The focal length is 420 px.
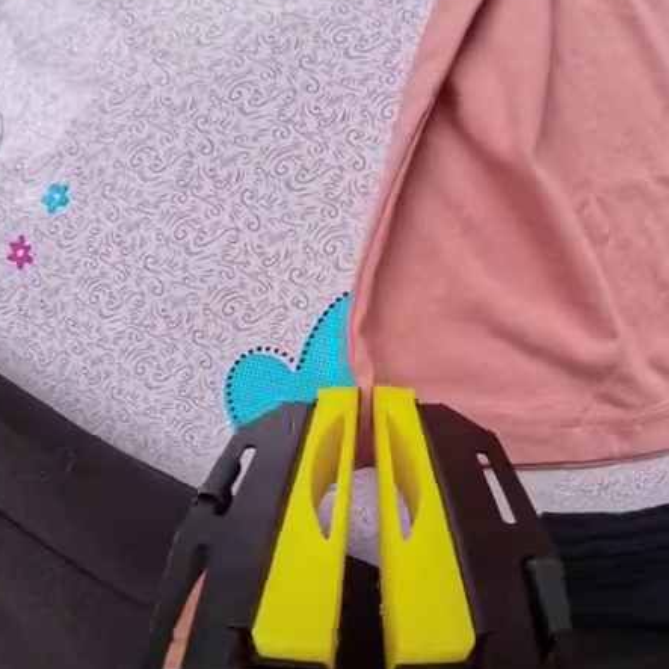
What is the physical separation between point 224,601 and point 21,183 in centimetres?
21.7

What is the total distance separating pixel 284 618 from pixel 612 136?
9.39 inches

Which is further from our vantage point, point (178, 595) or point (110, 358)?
point (110, 358)

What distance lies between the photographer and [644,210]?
18.1cm

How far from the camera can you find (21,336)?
0.619 feet

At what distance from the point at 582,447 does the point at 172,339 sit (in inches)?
8.61

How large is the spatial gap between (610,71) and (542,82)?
0.152 feet

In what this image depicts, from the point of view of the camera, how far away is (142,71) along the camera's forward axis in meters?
0.168

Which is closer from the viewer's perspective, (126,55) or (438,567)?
(438,567)

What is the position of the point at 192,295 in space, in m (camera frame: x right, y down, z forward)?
(-0.064, -0.019, 0.188)

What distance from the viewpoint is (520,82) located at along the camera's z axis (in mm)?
167

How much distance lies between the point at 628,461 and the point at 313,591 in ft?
0.757

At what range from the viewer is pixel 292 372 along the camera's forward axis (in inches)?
7.71

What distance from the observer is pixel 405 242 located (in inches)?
7.27

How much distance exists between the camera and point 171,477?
0.197 meters

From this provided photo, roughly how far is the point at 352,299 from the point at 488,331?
0.068 m

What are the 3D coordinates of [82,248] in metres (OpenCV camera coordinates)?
(-0.119, -0.044, 0.182)

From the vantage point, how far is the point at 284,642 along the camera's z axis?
0.055m

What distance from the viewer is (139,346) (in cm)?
19.1

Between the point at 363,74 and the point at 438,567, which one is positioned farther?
the point at 363,74

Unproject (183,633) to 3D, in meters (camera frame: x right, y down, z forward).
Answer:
(-0.026, 0.049, 0.057)
